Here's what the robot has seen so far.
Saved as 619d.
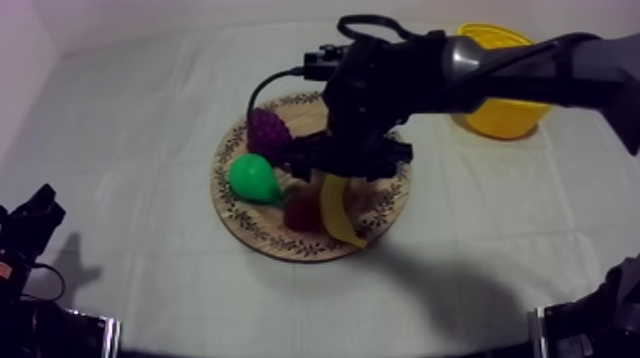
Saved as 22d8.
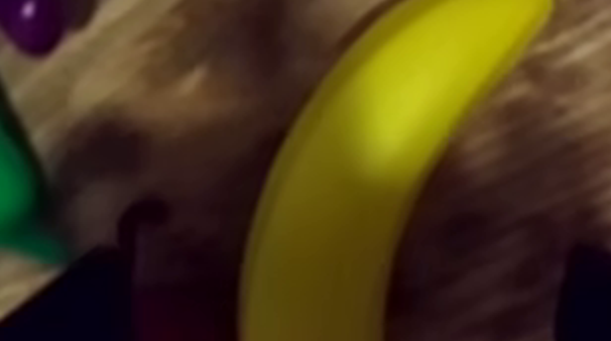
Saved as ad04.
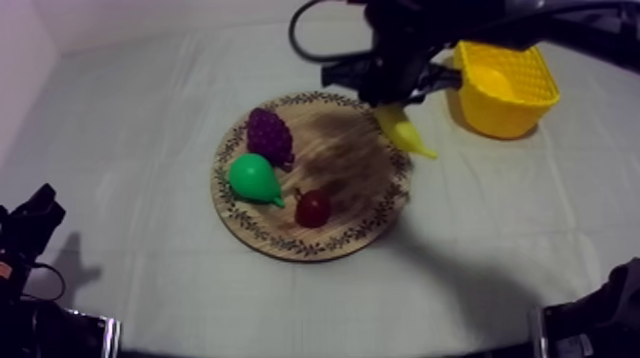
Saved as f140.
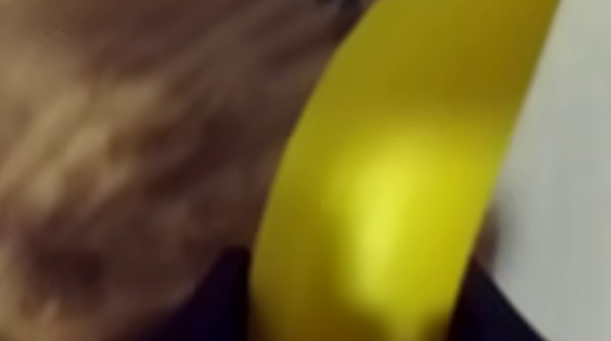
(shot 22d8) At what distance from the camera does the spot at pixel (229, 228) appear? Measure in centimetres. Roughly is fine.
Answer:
19
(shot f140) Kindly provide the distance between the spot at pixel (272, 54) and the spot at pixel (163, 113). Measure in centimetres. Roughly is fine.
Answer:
4
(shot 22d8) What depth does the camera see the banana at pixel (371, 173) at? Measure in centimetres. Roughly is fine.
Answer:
15
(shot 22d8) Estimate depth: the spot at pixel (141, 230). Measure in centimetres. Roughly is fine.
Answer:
19
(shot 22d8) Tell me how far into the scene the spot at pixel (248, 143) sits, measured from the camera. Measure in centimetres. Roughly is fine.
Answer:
19
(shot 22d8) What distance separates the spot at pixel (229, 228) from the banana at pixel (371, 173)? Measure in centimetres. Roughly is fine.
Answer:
5
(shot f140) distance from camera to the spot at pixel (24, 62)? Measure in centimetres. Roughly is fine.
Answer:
26
